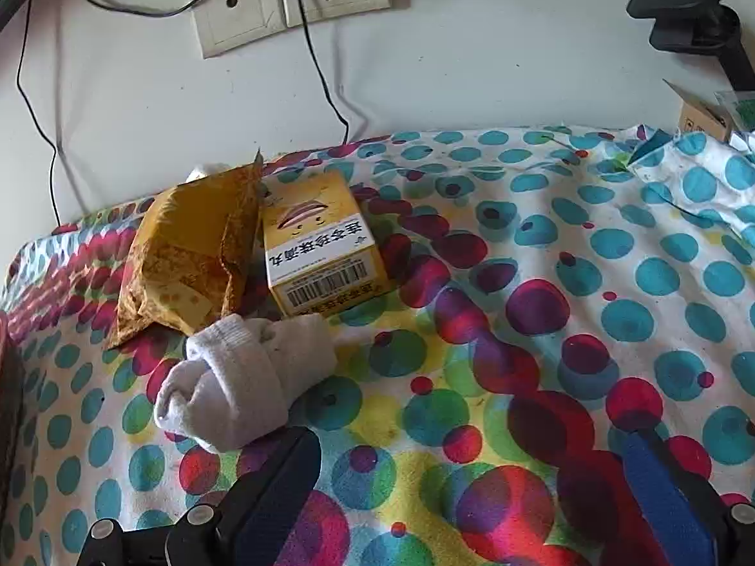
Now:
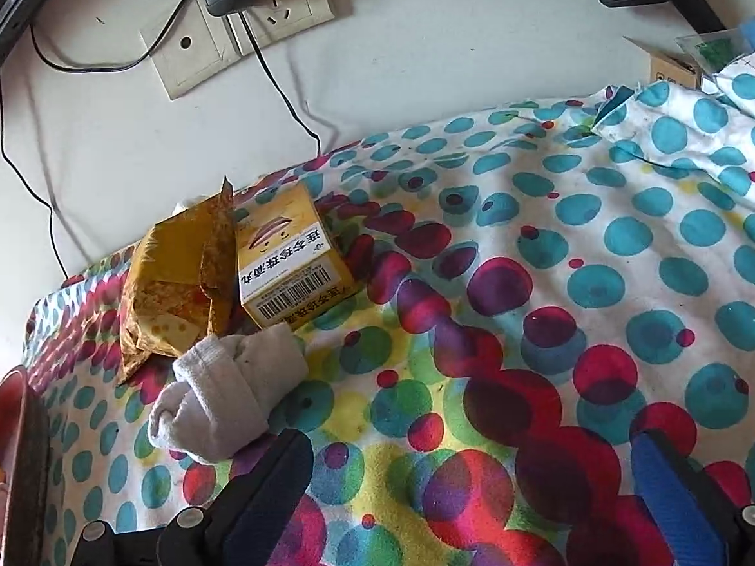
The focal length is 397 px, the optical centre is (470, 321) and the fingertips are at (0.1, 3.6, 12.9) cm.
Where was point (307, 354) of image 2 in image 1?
[335, 348]
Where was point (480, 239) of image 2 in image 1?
[519, 258]
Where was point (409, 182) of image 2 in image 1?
[446, 188]
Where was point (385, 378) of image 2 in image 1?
[419, 384]
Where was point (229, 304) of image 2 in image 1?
[243, 282]
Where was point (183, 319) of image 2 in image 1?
[196, 291]
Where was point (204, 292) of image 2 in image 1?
[223, 266]
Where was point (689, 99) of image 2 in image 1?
[723, 154]
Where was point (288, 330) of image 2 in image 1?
[321, 321]
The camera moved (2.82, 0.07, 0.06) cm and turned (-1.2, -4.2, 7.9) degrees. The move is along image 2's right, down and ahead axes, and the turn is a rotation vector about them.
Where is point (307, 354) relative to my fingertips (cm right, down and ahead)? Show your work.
Same point in image 1: (335, 348)
Lens distortion: too large to triangulate
Estimated depth ≈ 17.0 cm
Right of the camera ≈ -7.5 cm
Down from the camera ≈ 1.5 cm
Offset = (right, down, depth) − fingertips = (-7.5, 1.5, 17.0) − (0.1, 3.6, 12.9) = (-7.6, -2.1, 4.1) cm
If I closed now, would that point be between the fingertips? no
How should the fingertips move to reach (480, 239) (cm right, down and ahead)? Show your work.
Same point in image 1: (519, 258)
Lens distortion: small
With the camera's turn undone = (519, 258) rotated by (1.2, 4.2, -7.9) degrees = (539, 240)
Disparity in x = 539 − 480 = 59 px
Pixels from centre = 539 − 470 = 69 px
Depth = (focal length × move right − pixels from centre × move ahead) / disparity = (397 × 2.82 − 69 × 0.06) / 59 = (1119.54 − 4.14) / 59 = 1115.4 / 59 = 18.9 cm
Right of the camera = (x − centre x) × depth / focal length = (480 − 470) × 18.9 / 397 = 0.5 cm
Down from the camera = (y − centre y) × depth / focal length = (239 − 321) × 18.9 / 397 = -3.9 cm
Offset = (right, down, depth) − fingertips = (0.5, -3.9, 18.9) − (0.1, 3.6, 12.9) = (0.4, -7.5, 6.0) cm
If I closed now, would that point be between the fingertips? no
